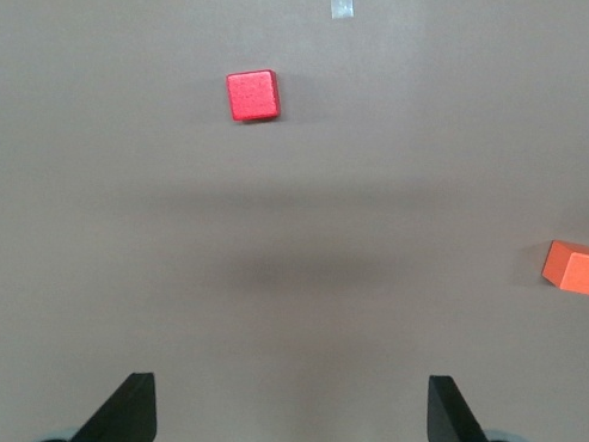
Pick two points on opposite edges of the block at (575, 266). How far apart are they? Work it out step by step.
Physical span ~ 6.1 cm
Endpoints: (568, 291), (583, 244)
Span in pixels = sqrt((583 - 568)**2 + (291 - 244)**2) = 49 px
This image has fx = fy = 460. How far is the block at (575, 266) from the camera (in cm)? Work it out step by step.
Depth = focal length * physical span / span in pixels = 460 * 6.1 / 49 = 57.3 cm
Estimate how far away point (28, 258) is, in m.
0.59
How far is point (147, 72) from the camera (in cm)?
53.3
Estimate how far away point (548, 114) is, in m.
0.55
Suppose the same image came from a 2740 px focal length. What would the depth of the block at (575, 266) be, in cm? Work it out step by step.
Depth = focal length * physical span / span in pixels = 2740 * 6.1 / 49 = 341.1 cm
